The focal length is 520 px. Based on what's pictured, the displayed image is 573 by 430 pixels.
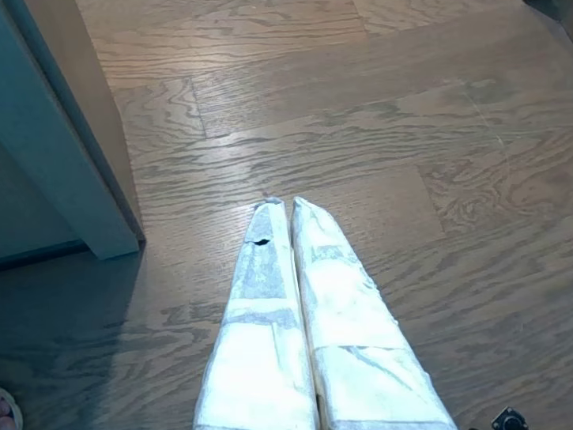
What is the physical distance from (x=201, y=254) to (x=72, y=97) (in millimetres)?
366

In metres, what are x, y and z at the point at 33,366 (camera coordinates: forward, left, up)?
(0.668, 0.350, -0.209)

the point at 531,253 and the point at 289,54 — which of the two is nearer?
the point at 531,253

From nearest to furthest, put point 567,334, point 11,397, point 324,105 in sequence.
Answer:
point 11,397 → point 567,334 → point 324,105

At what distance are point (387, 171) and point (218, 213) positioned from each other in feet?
0.910

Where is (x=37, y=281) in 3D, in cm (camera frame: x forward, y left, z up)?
(71.8, 36.6, -9.8)

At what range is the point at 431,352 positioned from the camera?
28.24 inches

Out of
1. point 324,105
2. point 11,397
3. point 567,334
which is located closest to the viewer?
point 11,397

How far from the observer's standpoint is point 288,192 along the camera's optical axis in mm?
793

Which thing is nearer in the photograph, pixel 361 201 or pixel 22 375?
pixel 22 375

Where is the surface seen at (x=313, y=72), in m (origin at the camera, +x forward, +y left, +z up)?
(0.911, -0.044, 0.247)

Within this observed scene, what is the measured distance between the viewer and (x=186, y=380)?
2.224 ft

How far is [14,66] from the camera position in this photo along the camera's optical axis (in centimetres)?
36.2

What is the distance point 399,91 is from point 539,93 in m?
0.235

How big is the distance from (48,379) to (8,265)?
17.5cm

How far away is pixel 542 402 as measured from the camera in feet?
2.297

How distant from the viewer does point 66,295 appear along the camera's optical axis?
0.713m

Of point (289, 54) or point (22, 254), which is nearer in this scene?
point (22, 254)

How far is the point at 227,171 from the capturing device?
2.694 feet

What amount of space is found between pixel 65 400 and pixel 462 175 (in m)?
0.678

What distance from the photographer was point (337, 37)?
3.101 feet

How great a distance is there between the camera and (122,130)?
2.729ft

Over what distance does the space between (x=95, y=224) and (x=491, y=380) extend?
0.565 metres
